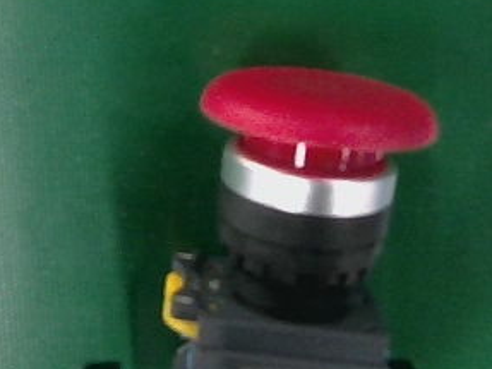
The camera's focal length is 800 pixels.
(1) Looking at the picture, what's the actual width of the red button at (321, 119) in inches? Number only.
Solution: 0.7
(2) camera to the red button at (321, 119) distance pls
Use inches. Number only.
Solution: 5.1
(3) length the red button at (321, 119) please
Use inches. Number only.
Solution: 1.6
